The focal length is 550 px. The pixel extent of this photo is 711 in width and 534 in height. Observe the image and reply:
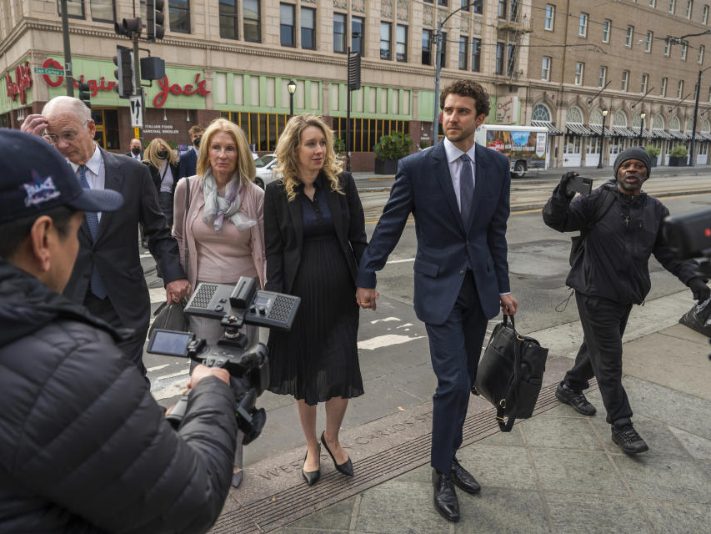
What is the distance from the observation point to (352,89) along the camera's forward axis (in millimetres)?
27140

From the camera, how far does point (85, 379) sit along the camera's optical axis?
1.05 metres

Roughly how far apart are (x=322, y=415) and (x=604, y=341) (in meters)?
2.00

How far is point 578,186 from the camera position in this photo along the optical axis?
11.2 ft

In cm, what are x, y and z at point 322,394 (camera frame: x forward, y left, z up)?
(315, 19, -72)

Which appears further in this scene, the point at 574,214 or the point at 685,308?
the point at 685,308

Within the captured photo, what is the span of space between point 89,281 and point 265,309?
1584 millimetres

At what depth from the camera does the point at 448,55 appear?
36.0 m

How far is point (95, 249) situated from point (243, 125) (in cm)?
2695

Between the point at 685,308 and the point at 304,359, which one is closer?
the point at 304,359

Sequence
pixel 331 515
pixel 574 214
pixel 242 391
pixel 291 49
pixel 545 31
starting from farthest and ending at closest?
pixel 545 31 → pixel 291 49 → pixel 574 214 → pixel 331 515 → pixel 242 391

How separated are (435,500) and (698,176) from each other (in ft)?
117

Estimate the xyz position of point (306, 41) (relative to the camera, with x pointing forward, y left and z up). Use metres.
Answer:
(30.36, 2.70, 12.38)

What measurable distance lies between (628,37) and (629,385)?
53226 mm

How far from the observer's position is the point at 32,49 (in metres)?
22.4

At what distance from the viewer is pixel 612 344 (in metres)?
3.52

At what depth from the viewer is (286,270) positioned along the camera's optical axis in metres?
3.19

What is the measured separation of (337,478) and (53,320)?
2.41m

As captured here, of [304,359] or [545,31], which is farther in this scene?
[545,31]

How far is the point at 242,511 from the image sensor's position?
2889 millimetres

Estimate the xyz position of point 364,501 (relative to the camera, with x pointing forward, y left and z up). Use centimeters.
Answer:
(294, -5, -125)

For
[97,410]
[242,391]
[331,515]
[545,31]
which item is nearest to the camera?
[97,410]

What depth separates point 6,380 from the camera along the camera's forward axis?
3.27 ft
